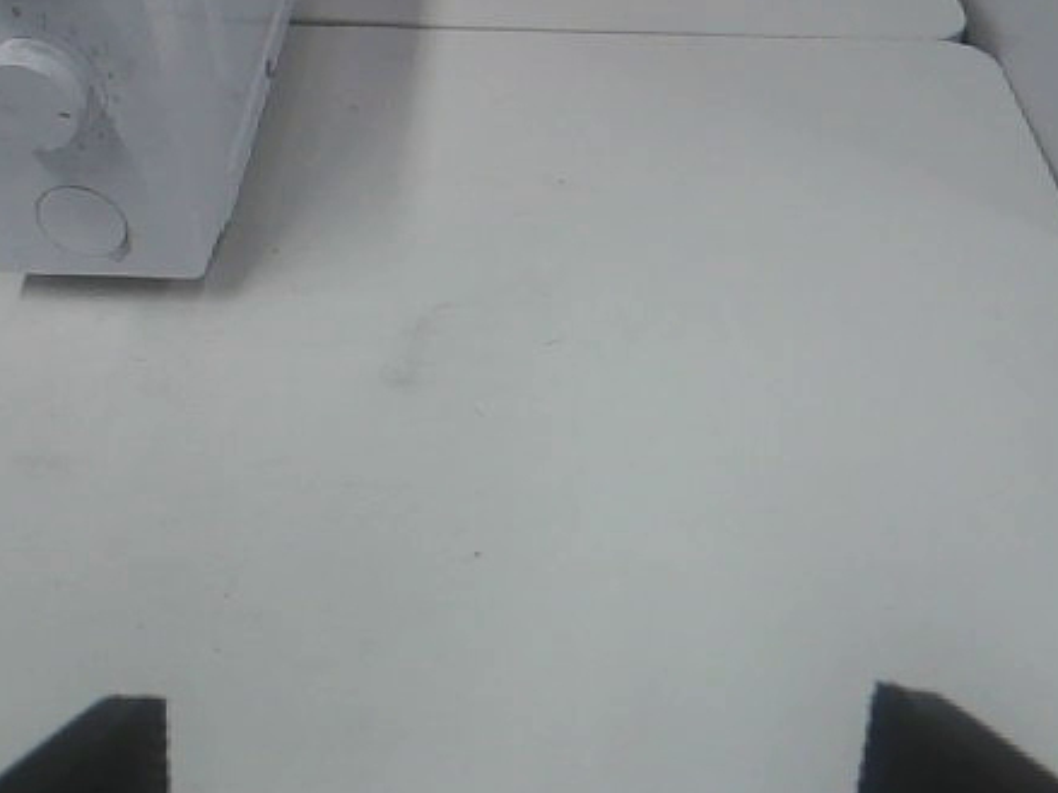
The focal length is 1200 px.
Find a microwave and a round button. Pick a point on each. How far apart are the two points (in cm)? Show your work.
Microwave: pixel (44, 90), depth ≈ 43.2 cm
Round button: pixel (83, 222), depth ≈ 49.4 cm
Gap across the image ≈ 3.6 cm
Depth gap = 49.4 - 43.2 = 6.2 cm
Total distance = √(gap across the image² + depth gap²) = √(3.6² + 6.2²) = 7.2 cm
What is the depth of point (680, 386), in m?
0.498
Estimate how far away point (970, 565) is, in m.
0.437
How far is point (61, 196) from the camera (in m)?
0.485
